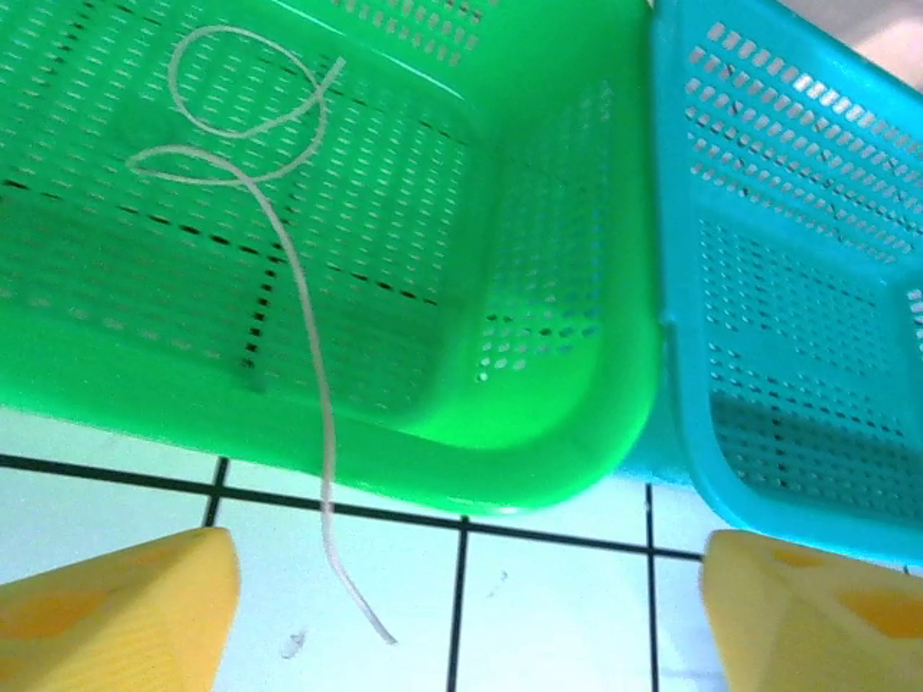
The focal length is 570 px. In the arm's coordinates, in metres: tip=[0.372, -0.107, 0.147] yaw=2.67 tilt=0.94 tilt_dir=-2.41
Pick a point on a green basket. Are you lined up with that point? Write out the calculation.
Green basket: pixel (469, 219)
Where the gripper would land if lowered vertically: (301, 570)
Error right in the picture ≈ 0.065 m
Error up in the picture ≈ 0.167 m
Picture right, in the arm's axes = (cos(yaw), sin(yaw)) = (cos(2.67), sin(2.67)) = (-0.891, 0.454)
Picture up, in the arm's axes = (-sin(yaw), cos(yaw)) = (-0.454, -0.891)
Move = error right * picture right + error up * picture up = 0.065 * (-0.891, 0.454) + 0.167 * (-0.454, -0.891) = (-0.134, -0.119) m
New position = tip + move = (0.372, -0.107) + (-0.134, -0.119) = (0.238, -0.226) m
Distance to move = sqrt((-0.134)^2 + (-0.119)^2) = 0.179 m
Lined up (within 0.02 m)? 0.179 >= 0.02, so no
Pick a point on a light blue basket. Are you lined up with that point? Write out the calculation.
Light blue basket: pixel (789, 143)
Where the gripper would land if lowered vertically: (301, 570)
Error right in the picture ≈ 0.249 m
Error up in the picture ≈ 0.237 m
Picture right, in the arm's axes = (cos(yaw), sin(yaw)) = (cos(2.67), sin(2.67)) = (-0.891, 0.454)
Picture up, in the arm's axes = (-sin(yaw), cos(yaw)) = (-0.454, -0.891)
Move = error right * picture right + error up * picture up = 0.249 * (-0.891, 0.454) + 0.237 * (-0.454, -0.891) = (-0.329, -0.098) m
New position = tip + move = (0.372, -0.107) + (-0.329, -0.098) = (0.043, -0.205) m
Distance to move = sqrt((-0.329)^2 + (-0.098)^2) = 0.343 m
Lined up (within 0.02 m)? 0.343 >= 0.02, so no
